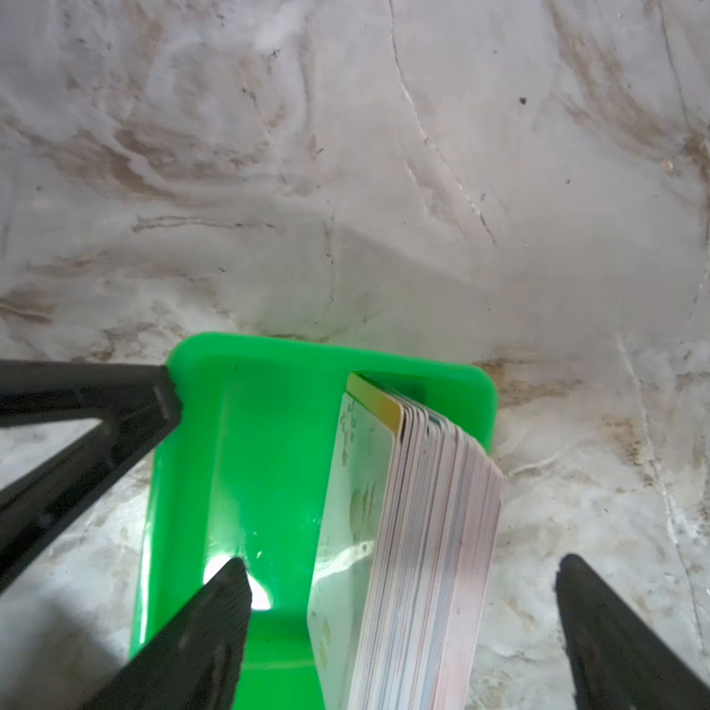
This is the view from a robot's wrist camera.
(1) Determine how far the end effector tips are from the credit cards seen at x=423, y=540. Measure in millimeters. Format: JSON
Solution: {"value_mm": 15}
